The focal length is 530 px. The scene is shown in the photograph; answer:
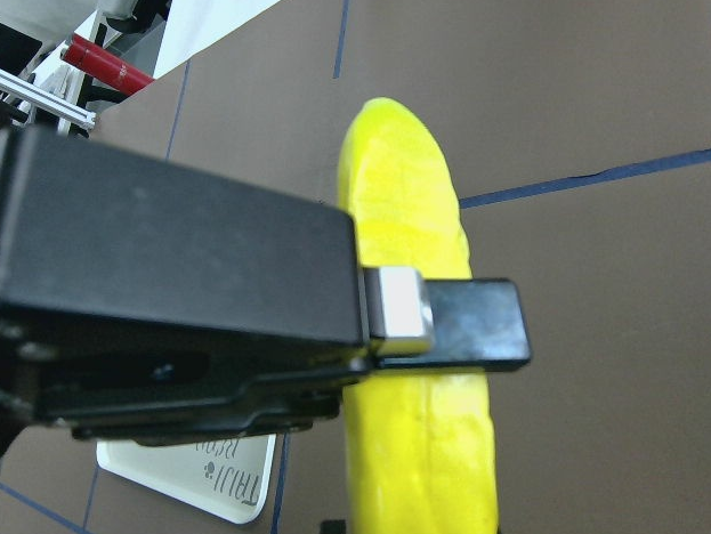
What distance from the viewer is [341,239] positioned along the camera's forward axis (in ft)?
0.32

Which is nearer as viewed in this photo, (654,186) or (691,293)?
(691,293)

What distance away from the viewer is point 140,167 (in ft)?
0.26

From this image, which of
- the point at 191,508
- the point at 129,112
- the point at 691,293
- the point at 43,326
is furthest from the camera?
the point at 129,112

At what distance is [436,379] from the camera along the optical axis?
0.12 m

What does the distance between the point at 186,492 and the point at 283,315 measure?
62.1cm

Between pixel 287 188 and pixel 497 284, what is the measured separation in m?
0.56

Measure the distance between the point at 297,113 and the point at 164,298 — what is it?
65.1cm

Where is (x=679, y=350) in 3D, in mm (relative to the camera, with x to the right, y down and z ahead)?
(207, 53, 335)

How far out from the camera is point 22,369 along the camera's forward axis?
0.264 feet

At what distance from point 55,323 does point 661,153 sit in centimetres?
41.0

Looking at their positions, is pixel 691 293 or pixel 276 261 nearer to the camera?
pixel 276 261

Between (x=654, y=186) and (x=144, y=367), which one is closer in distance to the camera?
(x=144, y=367)

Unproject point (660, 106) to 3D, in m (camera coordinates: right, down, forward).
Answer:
(0.223, -0.118, 0.385)

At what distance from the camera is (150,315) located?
7.2cm

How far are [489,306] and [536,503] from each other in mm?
308

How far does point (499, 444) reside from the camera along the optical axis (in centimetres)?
39.5

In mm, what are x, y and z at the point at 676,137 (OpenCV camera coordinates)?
(227, -92, 371)

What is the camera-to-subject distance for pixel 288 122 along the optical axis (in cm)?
69.9

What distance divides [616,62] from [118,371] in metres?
0.45

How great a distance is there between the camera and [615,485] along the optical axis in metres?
0.34

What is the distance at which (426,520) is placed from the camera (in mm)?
108

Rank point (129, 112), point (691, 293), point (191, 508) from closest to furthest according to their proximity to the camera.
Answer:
point (691, 293) < point (191, 508) < point (129, 112)
